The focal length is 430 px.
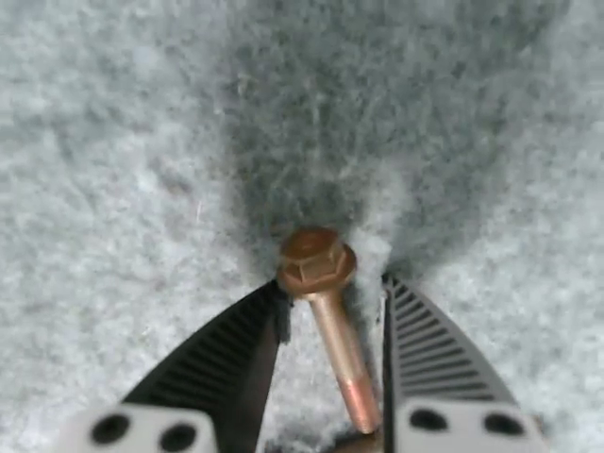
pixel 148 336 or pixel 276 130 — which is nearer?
pixel 276 130

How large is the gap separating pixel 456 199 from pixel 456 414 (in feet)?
0.180

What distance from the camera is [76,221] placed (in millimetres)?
111

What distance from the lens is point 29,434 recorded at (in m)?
0.140

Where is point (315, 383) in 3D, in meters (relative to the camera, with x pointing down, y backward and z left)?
(0.052, -0.140, -0.004)

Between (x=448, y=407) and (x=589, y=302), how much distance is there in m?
0.074

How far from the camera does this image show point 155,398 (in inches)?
3.24

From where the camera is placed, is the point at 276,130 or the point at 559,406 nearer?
the point at 276,130

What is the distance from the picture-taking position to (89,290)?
119mm

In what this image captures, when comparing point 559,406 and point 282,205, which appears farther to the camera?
point 559,406

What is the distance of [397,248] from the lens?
0.377ft

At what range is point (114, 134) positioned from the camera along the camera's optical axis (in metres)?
0.102

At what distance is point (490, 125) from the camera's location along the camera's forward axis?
0.101 meters

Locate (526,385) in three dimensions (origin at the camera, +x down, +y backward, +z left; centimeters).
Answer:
(5.0, -13.4, -7.0)

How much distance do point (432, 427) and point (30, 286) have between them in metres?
0.109

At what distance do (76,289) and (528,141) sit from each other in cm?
12.4

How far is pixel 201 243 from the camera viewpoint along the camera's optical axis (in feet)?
0.376

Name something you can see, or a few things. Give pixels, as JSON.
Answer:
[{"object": "copper bolt", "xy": [327, 317]}]
